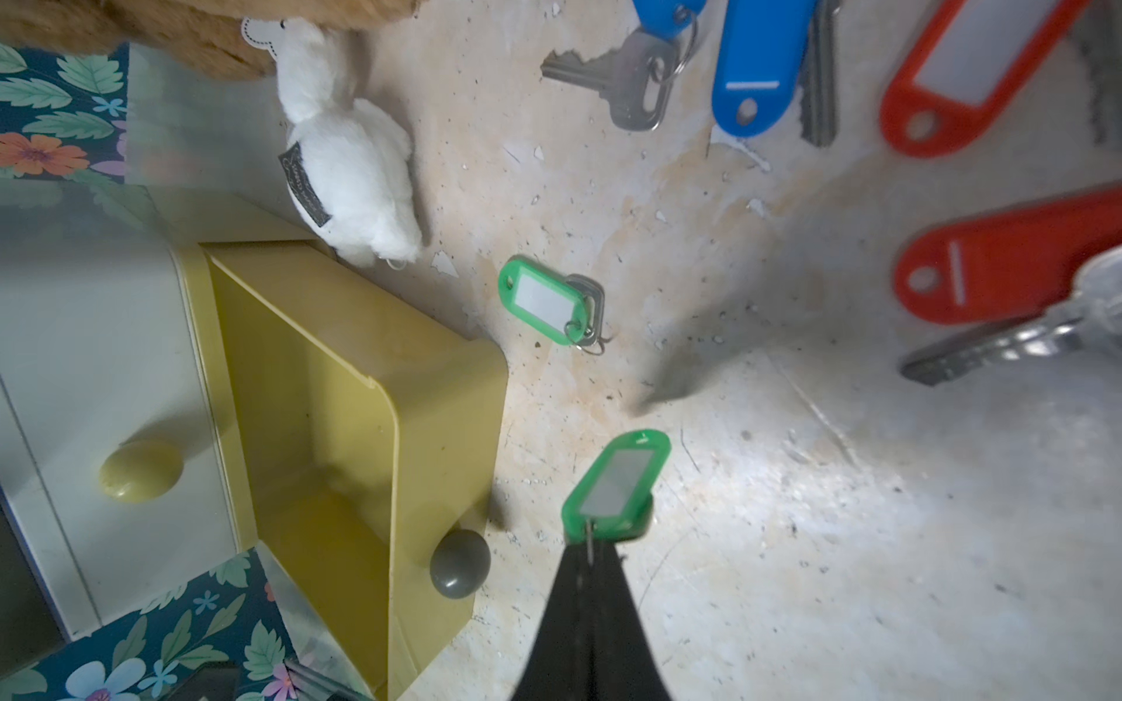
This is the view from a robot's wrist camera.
The yellow knob located at (141, 471) appears at a camera distance of 0.19 m.
The span of the grey knob located at (459, 564) from edge to edge is 0.03 m.
The grey knob located at (459, 564) sits 0.18 m from the camera.
